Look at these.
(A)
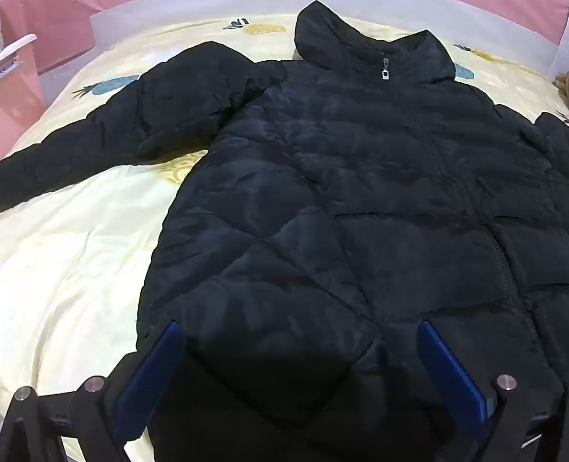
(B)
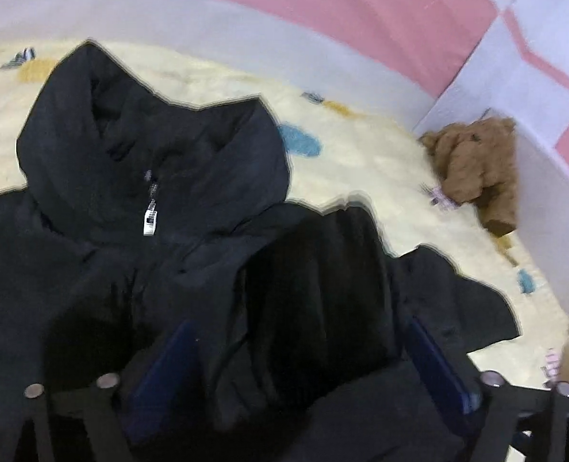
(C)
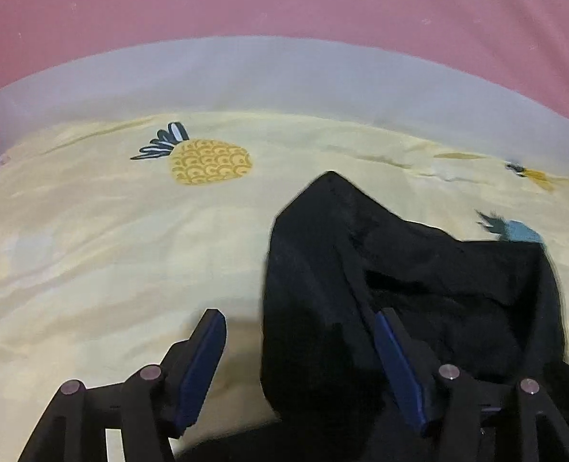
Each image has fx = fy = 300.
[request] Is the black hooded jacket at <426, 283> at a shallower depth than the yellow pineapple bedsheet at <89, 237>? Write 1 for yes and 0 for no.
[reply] 1
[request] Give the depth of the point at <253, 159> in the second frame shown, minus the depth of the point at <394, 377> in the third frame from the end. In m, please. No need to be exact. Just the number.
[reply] 0.18
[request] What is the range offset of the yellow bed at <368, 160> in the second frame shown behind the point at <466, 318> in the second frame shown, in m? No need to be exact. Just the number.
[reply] 0.32
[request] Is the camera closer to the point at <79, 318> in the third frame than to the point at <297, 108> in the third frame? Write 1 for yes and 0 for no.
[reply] 1
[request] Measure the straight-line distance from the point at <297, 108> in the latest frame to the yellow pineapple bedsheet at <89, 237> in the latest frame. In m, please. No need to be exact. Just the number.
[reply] 0.37
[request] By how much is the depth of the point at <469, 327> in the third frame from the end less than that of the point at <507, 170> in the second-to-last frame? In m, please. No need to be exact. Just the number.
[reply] 0.52
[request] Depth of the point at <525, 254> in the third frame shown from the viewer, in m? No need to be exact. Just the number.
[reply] 0.22
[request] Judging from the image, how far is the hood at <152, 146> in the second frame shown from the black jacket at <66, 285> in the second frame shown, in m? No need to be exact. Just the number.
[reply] 0.16
